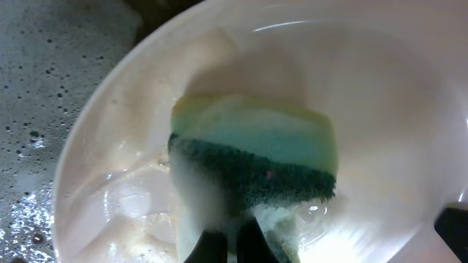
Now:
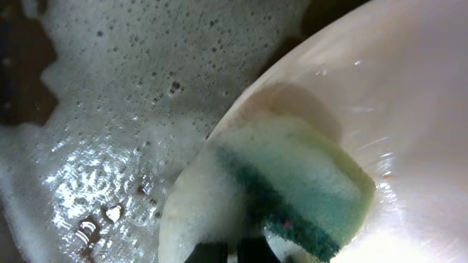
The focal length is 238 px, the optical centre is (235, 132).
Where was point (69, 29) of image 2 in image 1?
out of view
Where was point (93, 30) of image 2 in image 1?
out of view
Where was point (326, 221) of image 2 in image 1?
moved
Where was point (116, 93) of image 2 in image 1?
out of view
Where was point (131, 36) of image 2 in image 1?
out of view
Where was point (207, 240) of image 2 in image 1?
on the gripper
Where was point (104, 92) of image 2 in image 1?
out of view
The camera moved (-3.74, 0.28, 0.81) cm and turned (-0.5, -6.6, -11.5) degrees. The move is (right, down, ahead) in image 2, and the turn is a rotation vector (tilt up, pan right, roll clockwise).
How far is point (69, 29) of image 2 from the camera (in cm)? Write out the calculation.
Same point in image 1: out of view, so can't triangulate
Estimated depth ≈ 7.3 cm
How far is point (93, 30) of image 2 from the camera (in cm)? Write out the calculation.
Same point in image 1: out of view, so can't triangulate
Estimated depth ≈ 7.3 cm
